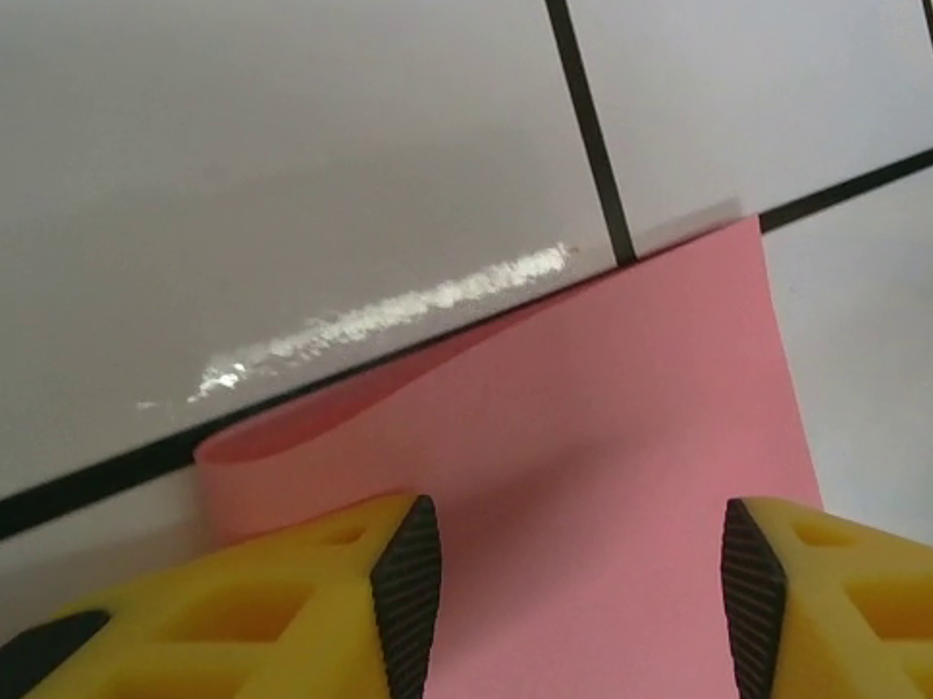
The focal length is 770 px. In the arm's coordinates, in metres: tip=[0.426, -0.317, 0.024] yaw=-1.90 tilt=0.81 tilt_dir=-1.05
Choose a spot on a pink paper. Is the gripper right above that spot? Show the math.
Pink paper: pixel (583, 432)
Spot straight below the gripper: (523, 510)
Offset right in the image: about 0.010 m
Offset up in the image: about 0.010 m
Image right, in the arm's axes = (cos(yaw), sin(yaw)) = (cos(-1.90), sin(-1.90)) = (-0.323, -0.946)
Image up, in the arm's axes = (-sin(yaw), cos(yaw)) = (0.946, -0.323)
Move = offset right * image right + offset up * image up = 0.010 * (-0.323, -0.946) + 0.010 * (0.946, -0.323) = (0.006, -0.013) m
New position = tip + move = (0.426, -0.317) + (0.006, -0.013) = (0.432, -0.330) m
Length of the move = sqrt(0.006^2 + (-0.013)^2) = 0.014 m
Lined up (within 0.02 m)? 0.014 < 0.02, so yes
